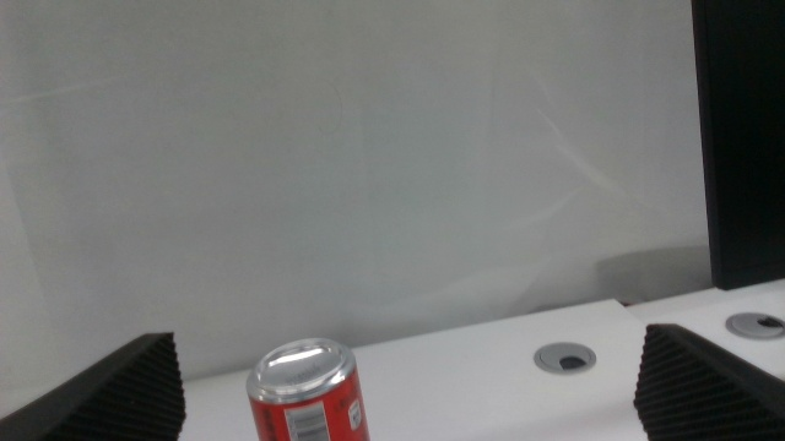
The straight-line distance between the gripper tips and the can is 6.5 inches.
